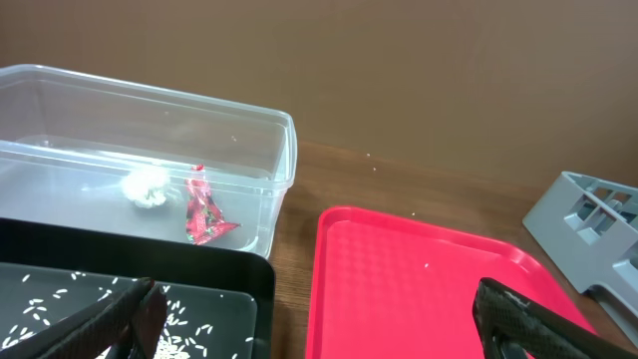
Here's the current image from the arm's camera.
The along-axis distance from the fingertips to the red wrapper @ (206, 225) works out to 18.3 cm.
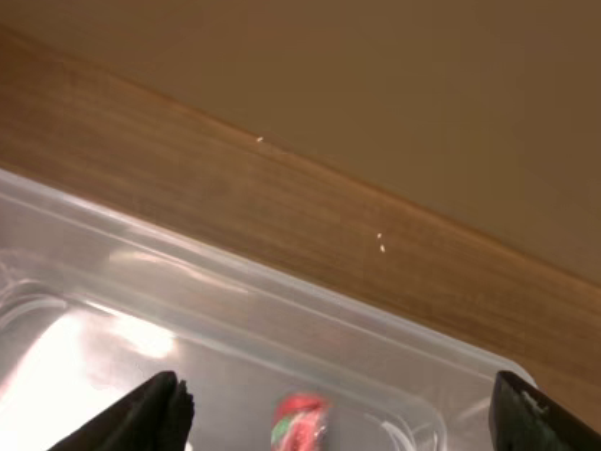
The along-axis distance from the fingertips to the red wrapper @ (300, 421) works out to 13.5 cm.
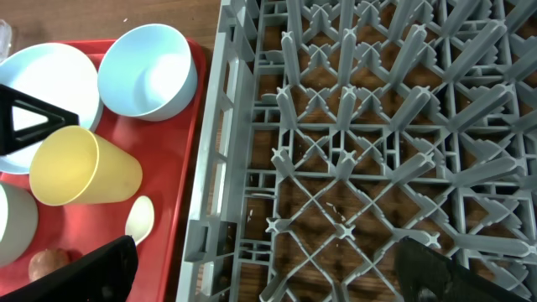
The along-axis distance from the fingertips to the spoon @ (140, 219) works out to 17.9 cm.
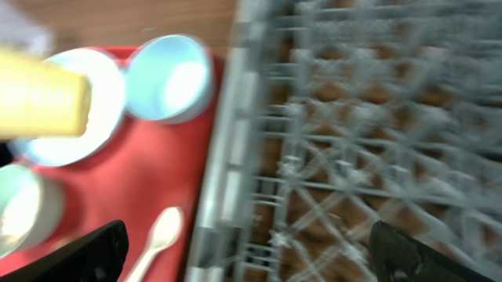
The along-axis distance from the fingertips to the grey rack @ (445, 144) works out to 15.4 cm.
